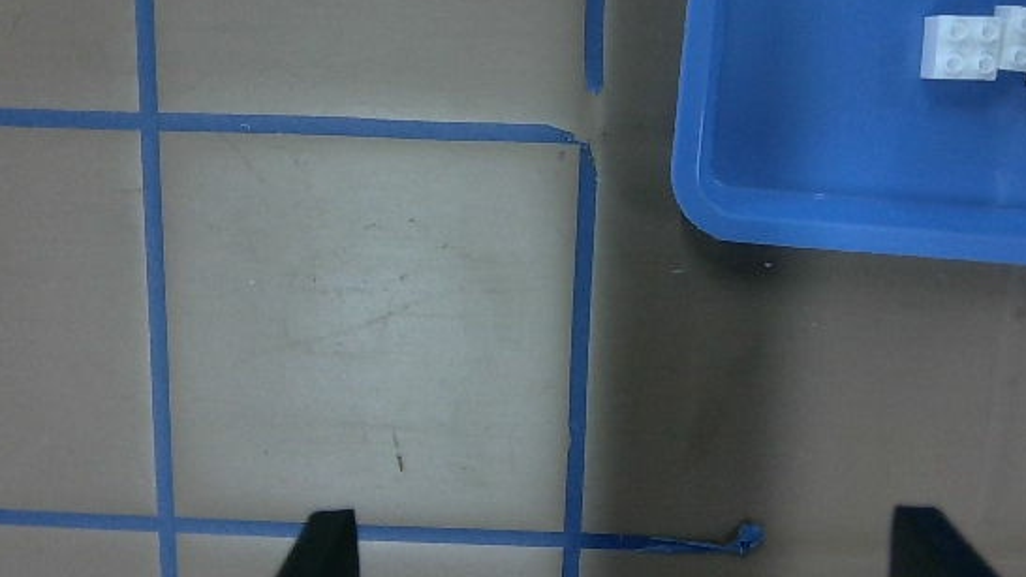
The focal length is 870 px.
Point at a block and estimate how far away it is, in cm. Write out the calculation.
Location: (959, 42)
Edges: (959, 77), (962, 17)
Apparent size = √((962 − 959)² + (77 − 17)²) = 60 px
Actual size ≈ 3.0 cm
Depth = focal length × actual size ÷ apparent size = 870 × 3.0 ÷ 60 = 43.5 cm
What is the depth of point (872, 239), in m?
0.45
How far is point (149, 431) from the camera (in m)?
0.51
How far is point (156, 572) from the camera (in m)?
0.52
